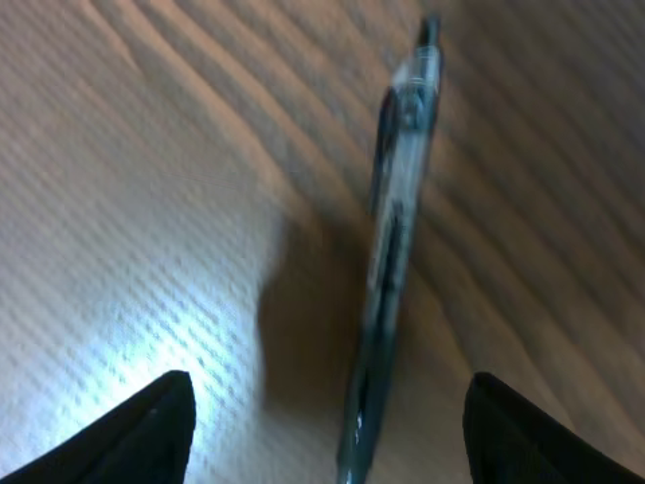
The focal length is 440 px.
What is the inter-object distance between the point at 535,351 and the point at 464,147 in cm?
6.5

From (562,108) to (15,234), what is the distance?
0.166 m

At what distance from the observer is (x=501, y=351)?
130 millimetres

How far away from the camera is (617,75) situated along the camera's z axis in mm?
128

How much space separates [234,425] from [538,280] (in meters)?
0.101

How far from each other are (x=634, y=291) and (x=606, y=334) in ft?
0.051

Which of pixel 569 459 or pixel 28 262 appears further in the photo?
pixel 28 262

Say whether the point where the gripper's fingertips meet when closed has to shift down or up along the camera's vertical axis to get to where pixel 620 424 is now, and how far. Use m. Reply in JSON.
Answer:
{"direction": "down", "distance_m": 0.022}

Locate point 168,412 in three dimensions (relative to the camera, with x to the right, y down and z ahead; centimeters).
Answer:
(-3.1, 3.4, 8.8)

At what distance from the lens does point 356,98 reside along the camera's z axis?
12.8 cm

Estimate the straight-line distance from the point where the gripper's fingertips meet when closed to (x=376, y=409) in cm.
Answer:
3.9

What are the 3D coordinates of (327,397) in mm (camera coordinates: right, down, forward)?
(1, 46, 130)

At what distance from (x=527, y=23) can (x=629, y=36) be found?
0.031 m

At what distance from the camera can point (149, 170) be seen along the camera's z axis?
0.421 feet

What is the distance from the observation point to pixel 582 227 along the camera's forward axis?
0.129 m

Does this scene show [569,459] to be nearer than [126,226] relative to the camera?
Yes

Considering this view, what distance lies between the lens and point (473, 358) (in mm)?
130

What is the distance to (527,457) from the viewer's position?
0.068 metres

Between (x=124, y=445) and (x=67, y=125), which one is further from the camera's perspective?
(x=67, y=125)

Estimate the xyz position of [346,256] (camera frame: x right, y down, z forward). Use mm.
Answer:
(7, 4, 129)

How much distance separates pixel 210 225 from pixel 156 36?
57 mm

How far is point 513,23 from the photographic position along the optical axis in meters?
0.128

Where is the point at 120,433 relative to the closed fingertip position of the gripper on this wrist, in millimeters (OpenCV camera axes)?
(-32, -3, -26)

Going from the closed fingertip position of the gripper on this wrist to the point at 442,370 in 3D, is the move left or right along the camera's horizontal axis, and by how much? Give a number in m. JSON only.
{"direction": "right", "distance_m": 0.036}

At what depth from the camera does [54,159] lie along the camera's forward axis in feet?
0.420
